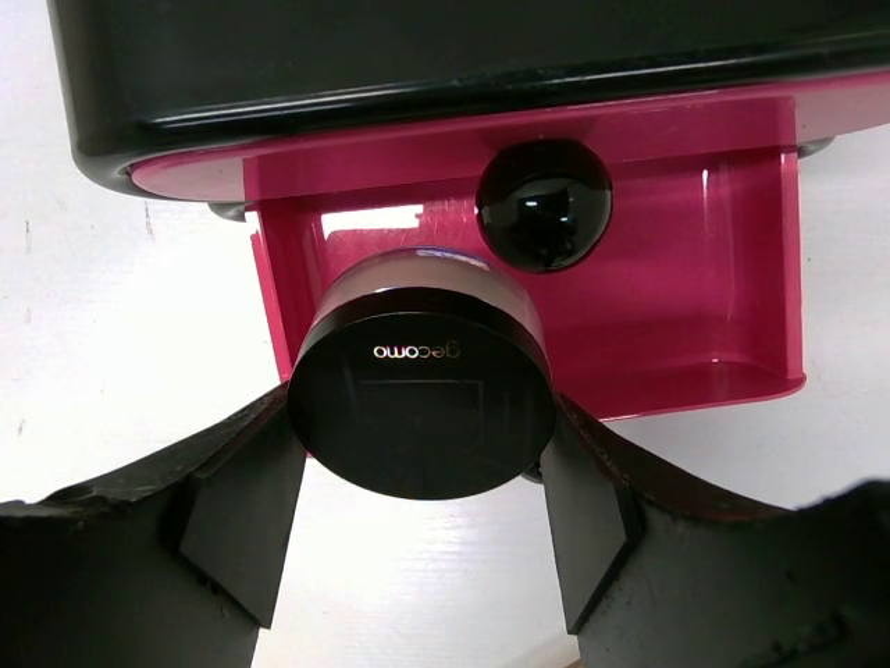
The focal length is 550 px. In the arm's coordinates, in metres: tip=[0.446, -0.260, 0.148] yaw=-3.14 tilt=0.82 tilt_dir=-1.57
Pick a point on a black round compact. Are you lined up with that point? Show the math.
Black round compact: at (422, 395)
Going straight down, the gripper lands at: (422, 400)
Gap right in the picture ≈ 0.001 m
Gap up in the picture ≈ 0.006 m
Picture right, in the arm's axes = (cos(yaw), sin(yaw)) = (cos(-3.14), sin(-3.14)) = (-1.000, -0.002)
Picture up, in the arm's axes = (-sin(yaw), cos(yaw)) = (0.002, -1.000)
Move = gap right × picture right + gap up × picture up = 0.001 × (-1.000, -0.002) + 0.006 × (0.002, -1.000) = (-0.001, -0.006) m
New position = tip + move = (0.446, -0.260) + (-0.001, -0.006) = (0.445, -0.266) m
Distance to move = √((-0.001)² + (-0.006)²) = 0.006 m
Lined up (within 0.02 m)? 0.006 < 0.02, so yes
